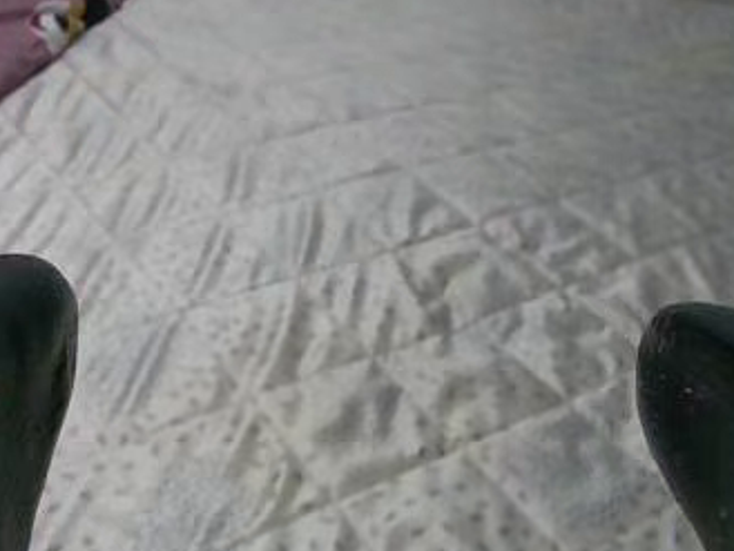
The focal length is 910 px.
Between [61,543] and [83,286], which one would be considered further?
[83,286]

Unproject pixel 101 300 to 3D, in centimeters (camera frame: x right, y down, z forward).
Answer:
(-18.9, 1.8, 63.0)

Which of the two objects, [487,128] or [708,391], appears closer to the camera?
[708,391]

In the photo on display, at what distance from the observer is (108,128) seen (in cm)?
81.0

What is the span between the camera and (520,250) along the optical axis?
0.754 m

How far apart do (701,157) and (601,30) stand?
30.3cm

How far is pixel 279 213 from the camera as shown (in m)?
0.744

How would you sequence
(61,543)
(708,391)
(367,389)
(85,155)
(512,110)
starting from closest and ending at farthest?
(708,391) → (61,543) → (367,389) → (85,155) → (512,110)

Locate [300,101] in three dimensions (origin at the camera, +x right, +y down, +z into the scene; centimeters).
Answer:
(-6.8, -17.3, 89.8)

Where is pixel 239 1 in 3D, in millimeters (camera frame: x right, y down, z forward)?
(-154, -329, 1072)

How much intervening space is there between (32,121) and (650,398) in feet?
2.589

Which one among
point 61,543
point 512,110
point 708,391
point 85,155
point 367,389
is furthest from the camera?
point 512,110

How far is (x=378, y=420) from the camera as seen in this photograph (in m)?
0.581

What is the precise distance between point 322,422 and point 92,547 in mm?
161

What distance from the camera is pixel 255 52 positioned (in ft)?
3.181

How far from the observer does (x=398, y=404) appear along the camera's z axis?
595 millimetres

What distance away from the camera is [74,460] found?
0.519m

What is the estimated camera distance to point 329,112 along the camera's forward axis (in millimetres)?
890

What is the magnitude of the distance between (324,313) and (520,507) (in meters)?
0.198

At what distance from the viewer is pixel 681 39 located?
46.54 inches

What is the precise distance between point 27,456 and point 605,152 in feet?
2.871

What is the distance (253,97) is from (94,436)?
1.487 ft

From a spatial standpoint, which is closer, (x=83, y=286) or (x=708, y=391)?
(x=708, y=391)
